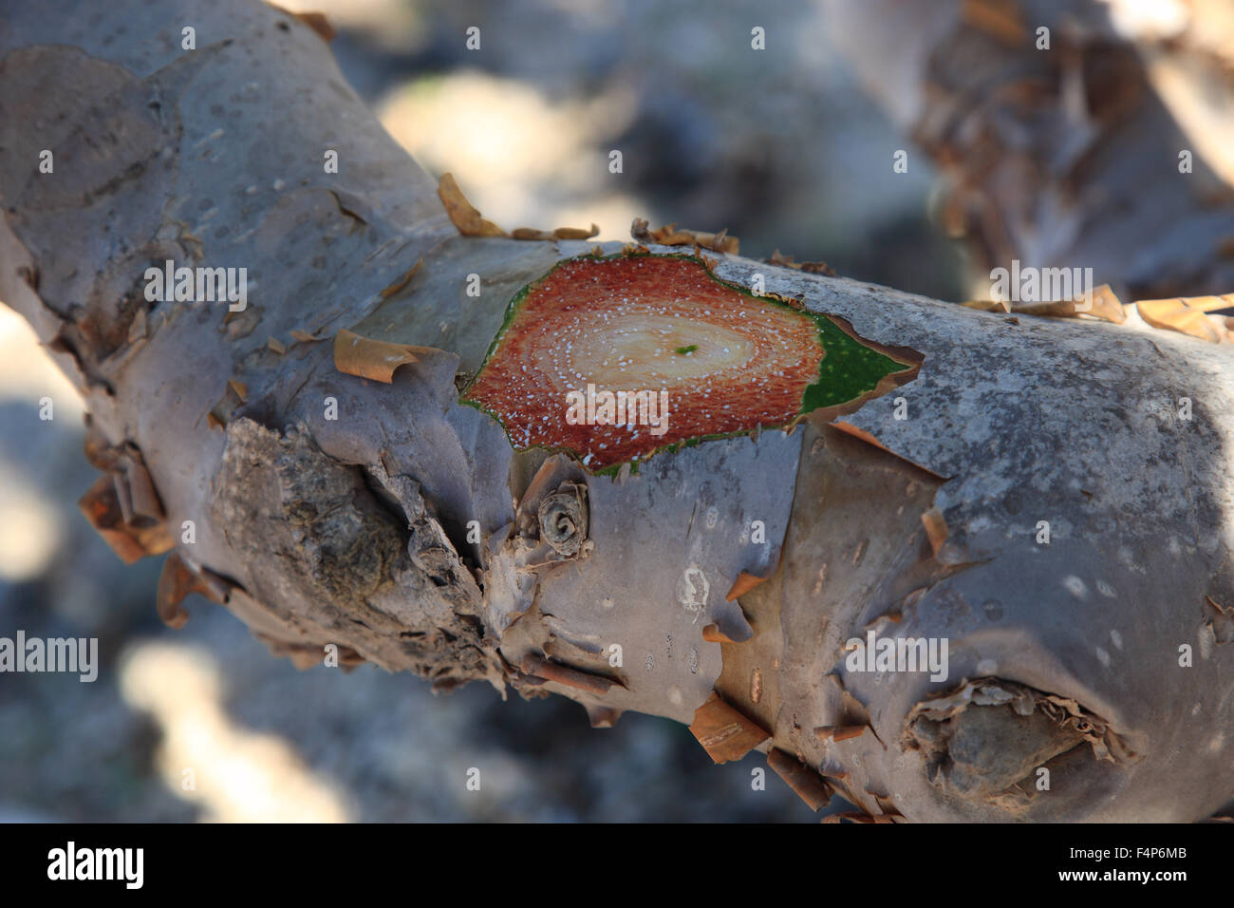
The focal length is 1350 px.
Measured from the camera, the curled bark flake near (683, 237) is 26.4 cm away.
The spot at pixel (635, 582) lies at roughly 23.1 cm from the camera.
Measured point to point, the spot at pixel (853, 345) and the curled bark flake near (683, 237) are 4.8 cm apart.
